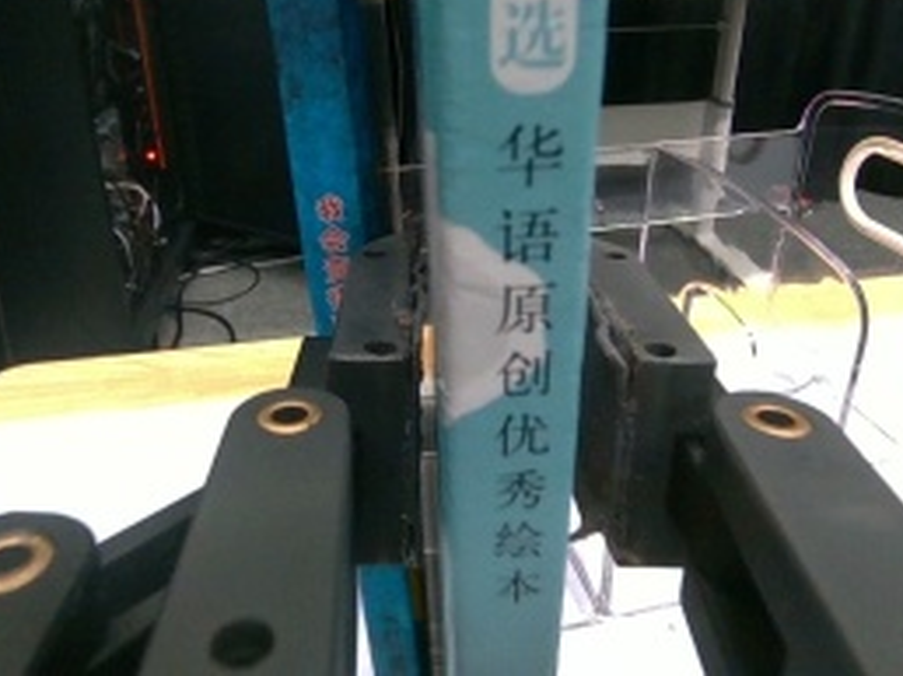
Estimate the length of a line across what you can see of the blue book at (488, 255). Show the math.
Physical size ≈ 1.3 cm
Edge pixels: (432, 255), (586, 255)
Apparent size = 586 - 432 = 154 px
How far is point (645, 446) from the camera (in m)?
0.078
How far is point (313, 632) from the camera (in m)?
0.049
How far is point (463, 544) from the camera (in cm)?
7.8
